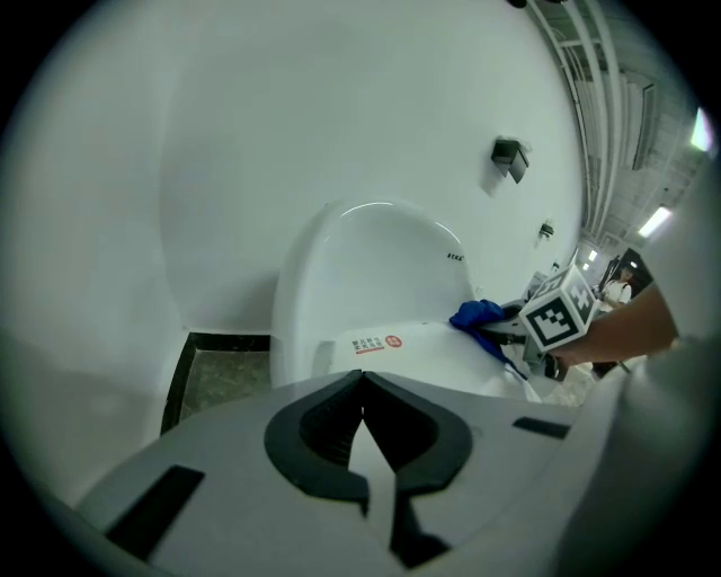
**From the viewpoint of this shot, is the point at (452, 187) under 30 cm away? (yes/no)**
No.

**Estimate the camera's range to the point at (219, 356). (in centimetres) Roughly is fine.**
50 cm.

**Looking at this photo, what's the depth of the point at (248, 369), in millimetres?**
513 mm.

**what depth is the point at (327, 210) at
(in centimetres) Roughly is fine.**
19 cm.

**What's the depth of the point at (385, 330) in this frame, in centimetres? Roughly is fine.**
22 cm.

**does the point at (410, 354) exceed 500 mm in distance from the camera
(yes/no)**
No.

